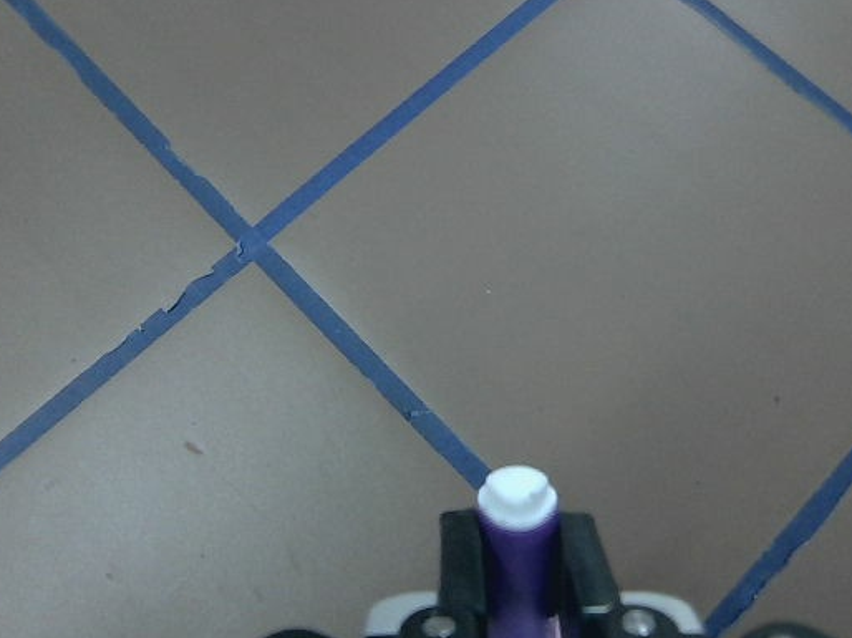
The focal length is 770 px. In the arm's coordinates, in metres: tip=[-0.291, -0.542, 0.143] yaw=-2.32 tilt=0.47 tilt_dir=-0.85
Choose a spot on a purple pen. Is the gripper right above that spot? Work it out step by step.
Purple pen: pixel (517, 577)
Where the gripper would land: (516, 560)
Gap right in the image ≈ -0.002 m
Gap up in the image ≈ -0.003 m
Image right, in the arm's axes = (cos(yaw), sin(yaw)) = (cos(-2.32), sin(-2.32)) = (-0.681, -0.732)
Image up, in the arm's axes = (-sin(yaw), cos(yaw)) = (0.732, -0.681)
Move = gap right · image right + gap up · image up = -0.002 · (-0.681, -0.732) + (-0.003) · (0.732, -0.681) = (-0.001, 0.004) m
Goal = tip + move = (-0.291, -0.542) + (-0.001, 0.004) = (-0.292, -0.538) m
Length of the move = √((-0.001)² + 0.004²) = 0.004 m
Lined up (within 0.02 m)? 0.004 < 0.02, so yes
